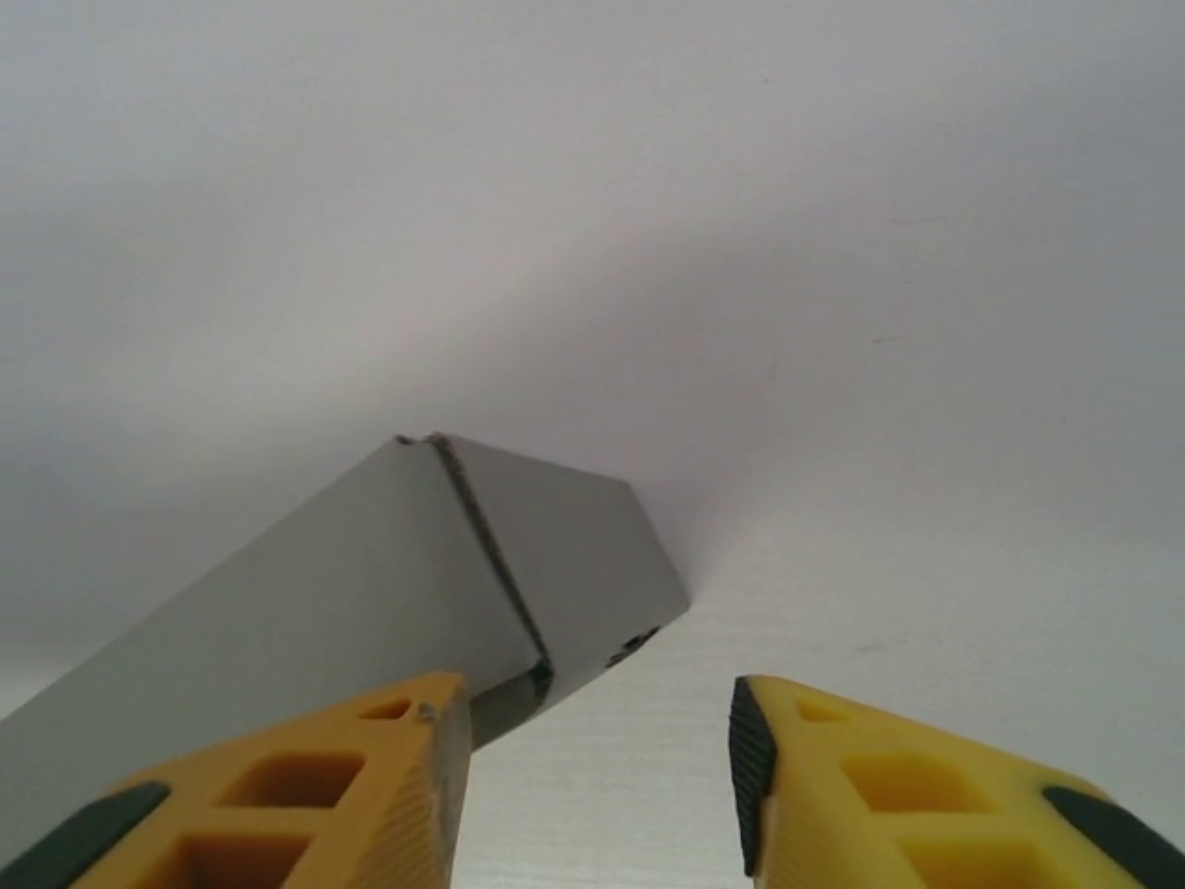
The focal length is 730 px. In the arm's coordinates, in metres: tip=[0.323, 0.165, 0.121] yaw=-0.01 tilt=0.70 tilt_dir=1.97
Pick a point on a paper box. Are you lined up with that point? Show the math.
Paper box: at (371, 575)
Spot straight below the gripper: (728, 644)
Offset right in the picture: about -0.037 m
Offset up in the picture: about 0.019 m
Picture right, in the arm's axes = (cos(yaw), sin(yaw)) = (cos(-0.01), sin(-0.01)) = (1.000, -0.010)
Picture up, in the arm's axes = (-sin(yaw), cos(yaw)) = (0.010, 1.000)
Move = offset right * picture right + offset up * picture up = -0.037 * (1.000, -0.010) + 0.019 * (0.010, 1.000) = (-0.037, 0.019) m
Target = tip + move = (0.323, 0.165) + (-0.037, 0.019) = (0.286, 0.184) m
Length of the move = sqrt((-0.037)^2 + 0.019^2) = 0.042 m
Lined up (within 0.02 m)? 0.042 >= 0.02, so no
